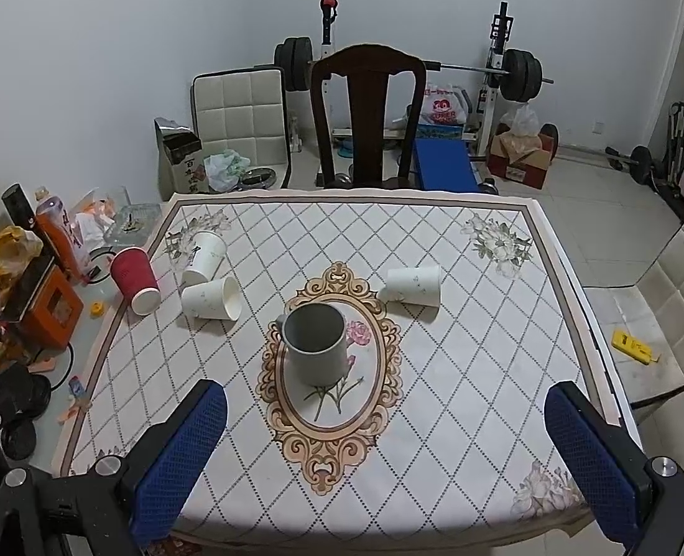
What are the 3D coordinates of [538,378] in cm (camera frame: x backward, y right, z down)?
(-54.0, 31.1, 16.3)

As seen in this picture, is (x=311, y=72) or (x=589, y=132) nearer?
(x=311, y=72)

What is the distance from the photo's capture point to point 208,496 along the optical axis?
43.8cm

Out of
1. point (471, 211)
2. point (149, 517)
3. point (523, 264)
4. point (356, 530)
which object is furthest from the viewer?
point (471, 211)

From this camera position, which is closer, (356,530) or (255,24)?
(356,530)

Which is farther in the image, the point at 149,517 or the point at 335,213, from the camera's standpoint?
the point at 335,213

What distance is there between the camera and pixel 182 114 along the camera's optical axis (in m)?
1.40

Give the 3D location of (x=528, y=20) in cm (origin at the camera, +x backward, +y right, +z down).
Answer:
(-185.4, 116.1, -168.5)

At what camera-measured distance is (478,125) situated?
2300mm

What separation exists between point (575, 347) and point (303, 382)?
466 mm

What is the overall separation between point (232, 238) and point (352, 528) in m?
0.61

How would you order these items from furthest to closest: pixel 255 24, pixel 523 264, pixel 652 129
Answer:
1. pixel 652 129
2. pixel 255 24
3. pixel 523 264

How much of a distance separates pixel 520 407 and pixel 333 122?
242.9cm

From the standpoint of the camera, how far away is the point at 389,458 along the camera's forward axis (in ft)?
1.55

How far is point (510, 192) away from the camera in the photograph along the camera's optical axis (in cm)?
218.6

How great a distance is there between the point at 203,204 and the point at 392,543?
820mm

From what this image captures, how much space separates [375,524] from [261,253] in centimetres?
54.3

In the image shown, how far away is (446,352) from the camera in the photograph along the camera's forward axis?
23.11 inches

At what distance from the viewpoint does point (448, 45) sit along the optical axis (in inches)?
81.54

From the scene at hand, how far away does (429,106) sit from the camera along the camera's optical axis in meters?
2.12

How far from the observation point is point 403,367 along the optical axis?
57.3 cm

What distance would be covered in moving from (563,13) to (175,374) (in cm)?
281.8

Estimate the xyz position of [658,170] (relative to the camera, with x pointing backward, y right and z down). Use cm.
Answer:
(-226.7, 258.1, -89.8)
